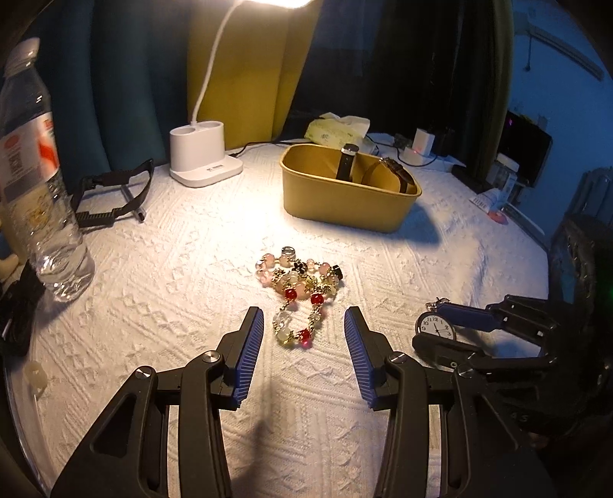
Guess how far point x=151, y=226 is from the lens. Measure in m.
0.220 metres
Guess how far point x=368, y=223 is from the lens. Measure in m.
0.255 metres
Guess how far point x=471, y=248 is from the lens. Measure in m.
0.258 metres
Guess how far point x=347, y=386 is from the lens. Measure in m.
0.131 metres
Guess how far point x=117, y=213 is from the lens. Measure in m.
0.214 metres
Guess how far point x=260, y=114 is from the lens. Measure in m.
0.400 metres
